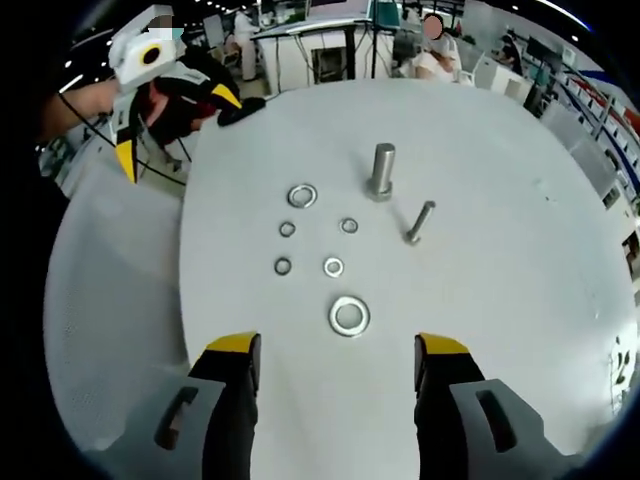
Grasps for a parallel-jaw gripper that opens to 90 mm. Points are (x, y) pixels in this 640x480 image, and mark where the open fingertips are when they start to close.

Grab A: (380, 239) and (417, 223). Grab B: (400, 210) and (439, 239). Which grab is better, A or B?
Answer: B

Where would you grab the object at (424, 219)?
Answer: [[413, 211], [425, 239]]

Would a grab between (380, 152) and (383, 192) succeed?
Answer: Yes

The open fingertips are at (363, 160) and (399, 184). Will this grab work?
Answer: Yes

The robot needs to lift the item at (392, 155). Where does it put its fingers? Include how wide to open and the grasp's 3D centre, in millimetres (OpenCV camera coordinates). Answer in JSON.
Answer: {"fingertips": [[354, 168], [408, 172]], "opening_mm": 58, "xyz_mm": [56, -77, 205]}

